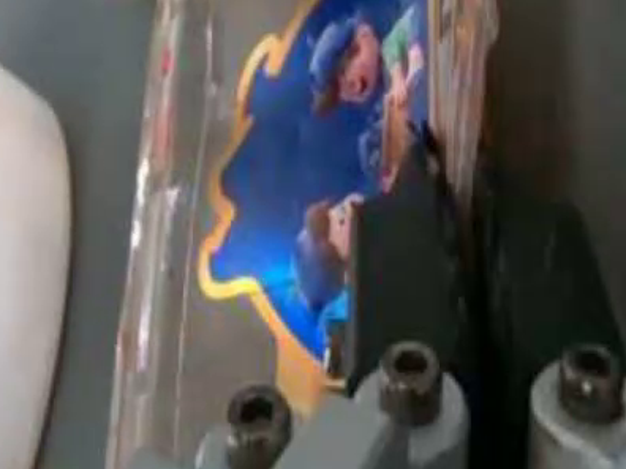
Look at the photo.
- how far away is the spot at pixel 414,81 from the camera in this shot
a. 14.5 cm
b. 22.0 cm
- a.
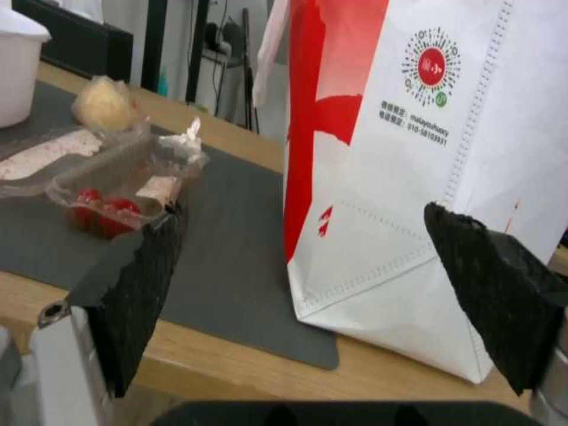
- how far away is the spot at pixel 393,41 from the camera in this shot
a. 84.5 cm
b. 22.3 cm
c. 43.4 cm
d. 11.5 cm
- b.
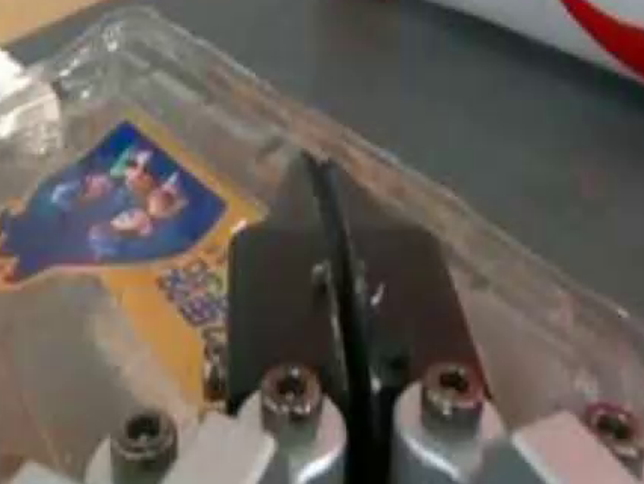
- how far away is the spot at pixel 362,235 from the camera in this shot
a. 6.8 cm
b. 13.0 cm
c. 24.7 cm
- b.
